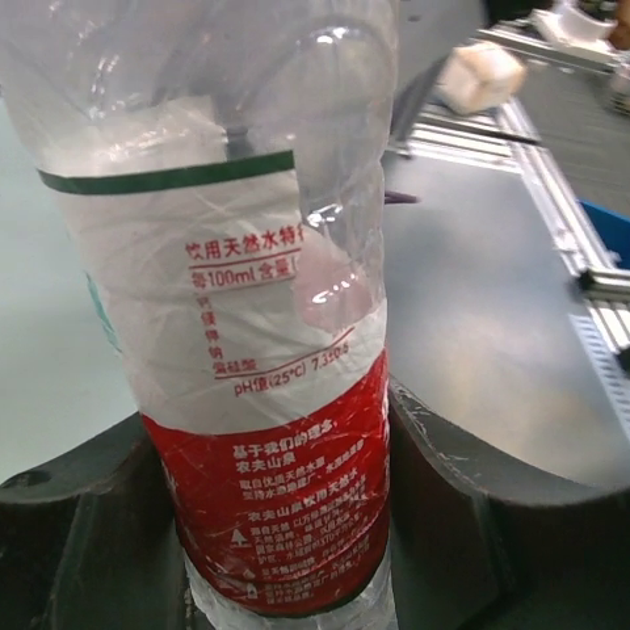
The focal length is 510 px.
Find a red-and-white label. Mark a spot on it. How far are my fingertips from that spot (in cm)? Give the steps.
Where the fingertips would meet: pixel (288, 380), depth: about 14.9 cm
Red-and-white label: pixel (282, 511), depth: about 9.0 cm
Ahead = object depth - fingertip depth = 9.0 - 14.9 = -5.9 cm
Right of the fingertips: about 0.0 cm
Down from the fingertips: about 1.6 cm
Distance = sqrt(ahead^2 + right^2 + down^2) = sqrt((-5.9)^2 + 0.0^2 + 1.6^2) = 6.1 cm
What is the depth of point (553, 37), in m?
1.12
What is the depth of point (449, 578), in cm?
7.4
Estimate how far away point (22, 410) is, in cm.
40.8
